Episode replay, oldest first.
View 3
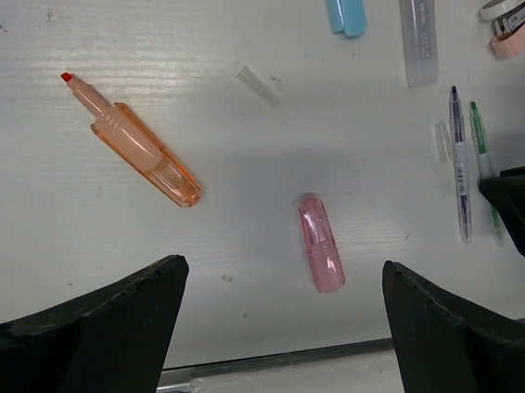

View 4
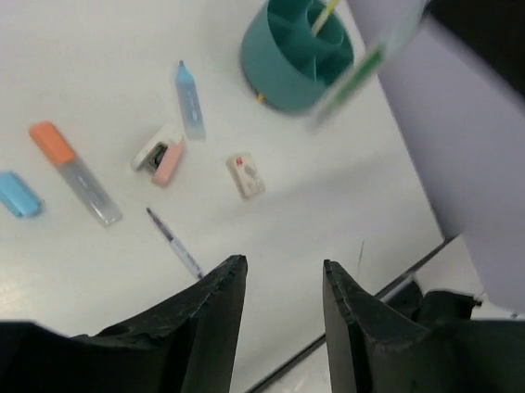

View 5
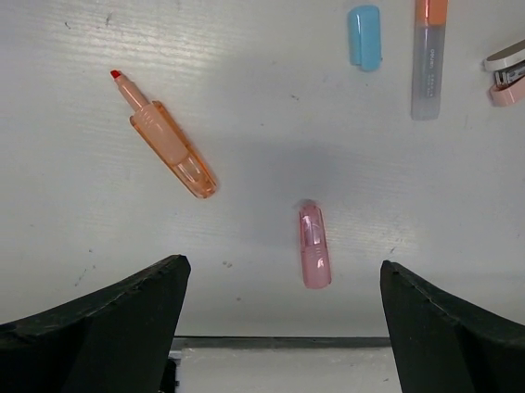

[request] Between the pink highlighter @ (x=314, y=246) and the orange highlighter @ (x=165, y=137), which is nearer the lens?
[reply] The orange highlighter is in front.
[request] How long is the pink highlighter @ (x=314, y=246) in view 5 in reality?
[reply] I make the pink highlighter @ (x=314, y=246) in view 5 about 88 mm.
